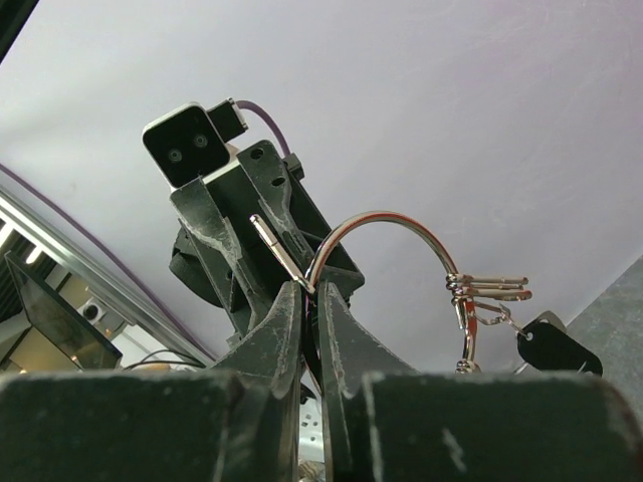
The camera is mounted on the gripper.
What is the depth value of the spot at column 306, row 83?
26.0in
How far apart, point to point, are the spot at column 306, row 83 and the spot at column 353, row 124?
3.7in
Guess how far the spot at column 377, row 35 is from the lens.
25.3in
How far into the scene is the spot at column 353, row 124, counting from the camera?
26.4in
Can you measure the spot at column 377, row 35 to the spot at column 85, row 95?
18.2in
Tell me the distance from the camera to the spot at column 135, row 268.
28.9in
